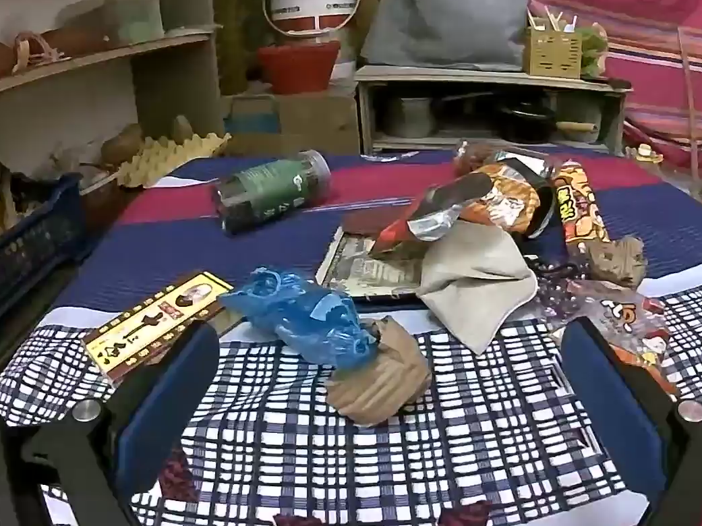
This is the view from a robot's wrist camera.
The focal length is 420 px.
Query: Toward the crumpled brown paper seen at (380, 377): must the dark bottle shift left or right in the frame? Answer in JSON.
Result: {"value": "right"}
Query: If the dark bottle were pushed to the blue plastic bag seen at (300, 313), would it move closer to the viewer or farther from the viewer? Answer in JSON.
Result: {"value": "closer"}
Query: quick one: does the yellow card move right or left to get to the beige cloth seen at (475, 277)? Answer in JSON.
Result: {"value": "right"}
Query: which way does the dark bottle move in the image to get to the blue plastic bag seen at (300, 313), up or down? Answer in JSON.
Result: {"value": "down"}
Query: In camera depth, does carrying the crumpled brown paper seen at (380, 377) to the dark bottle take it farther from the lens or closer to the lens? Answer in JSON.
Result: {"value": "farther"}
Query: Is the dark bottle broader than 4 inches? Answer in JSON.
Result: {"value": false}
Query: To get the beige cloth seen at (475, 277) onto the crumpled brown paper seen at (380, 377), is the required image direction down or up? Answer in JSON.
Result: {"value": "down"}
